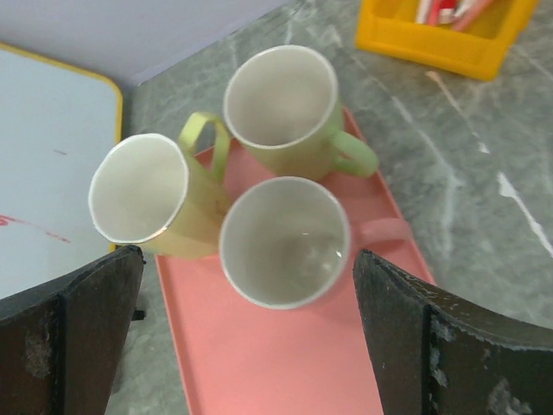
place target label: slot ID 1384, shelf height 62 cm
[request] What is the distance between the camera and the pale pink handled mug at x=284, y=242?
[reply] About 305 mm.
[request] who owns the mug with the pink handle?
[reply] I can't tell who owns it from the photo.
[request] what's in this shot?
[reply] Three mugs sit together on a pink tray on a grey marbled surface, with a whiteboard to the left, a yellow bin at the top right and dark gripper fingers in the foreground.
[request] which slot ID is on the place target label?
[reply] The slot ID is 1384.
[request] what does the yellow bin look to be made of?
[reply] Plastic, by the look of it.
